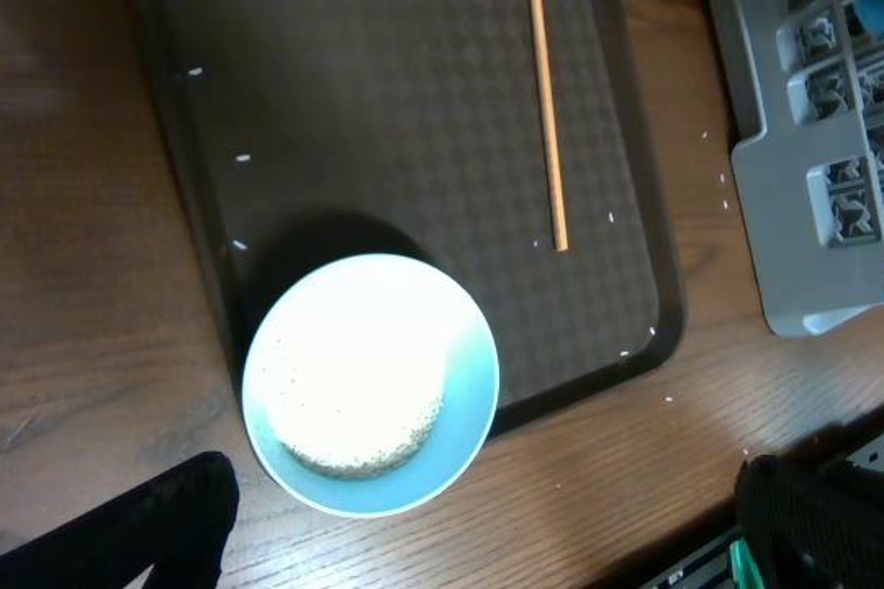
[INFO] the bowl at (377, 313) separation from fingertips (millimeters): 191
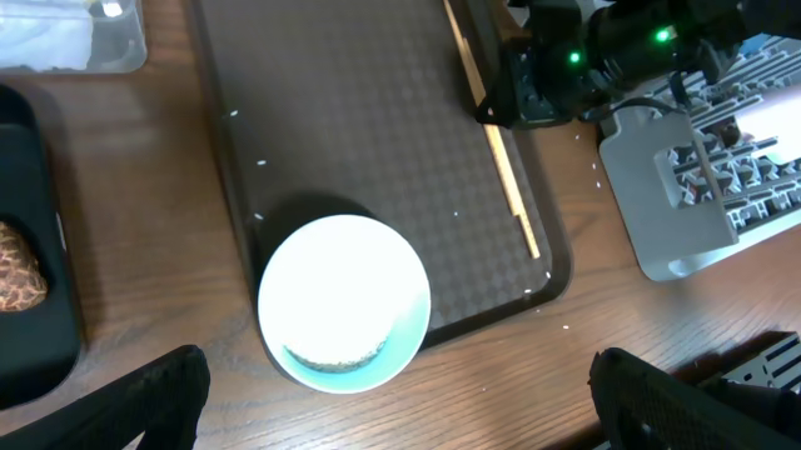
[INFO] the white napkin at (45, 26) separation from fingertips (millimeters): 292
